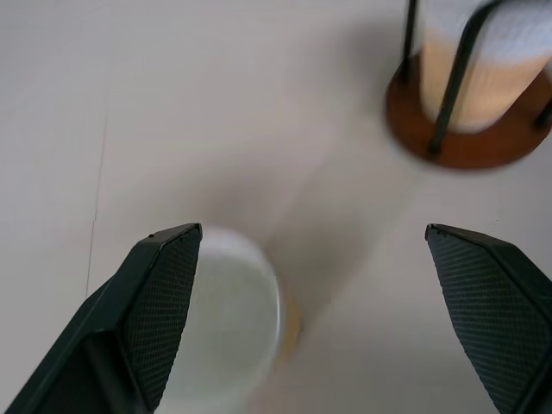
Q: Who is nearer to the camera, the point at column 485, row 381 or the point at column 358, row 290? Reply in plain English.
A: The point at column 485, row 381 is nearer.
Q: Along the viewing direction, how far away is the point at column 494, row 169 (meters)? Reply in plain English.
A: 0.219 m.
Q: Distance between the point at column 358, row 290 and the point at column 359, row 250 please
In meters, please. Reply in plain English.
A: Roughly 0.026 m in a straight line.
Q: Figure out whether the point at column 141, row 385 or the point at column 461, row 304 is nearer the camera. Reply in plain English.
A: The point at column 141, row 385 is nearer.
